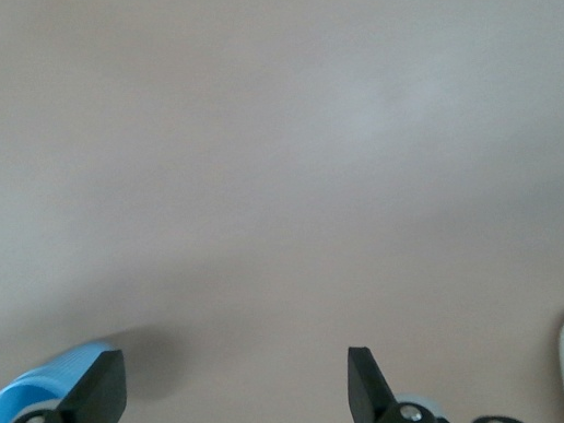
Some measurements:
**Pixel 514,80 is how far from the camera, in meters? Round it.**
0.49

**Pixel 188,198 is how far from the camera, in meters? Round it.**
0.48

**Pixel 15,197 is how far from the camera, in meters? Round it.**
0.47

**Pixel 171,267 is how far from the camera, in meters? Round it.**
0.48

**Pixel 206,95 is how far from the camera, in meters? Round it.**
0.47

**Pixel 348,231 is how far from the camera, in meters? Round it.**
0.49

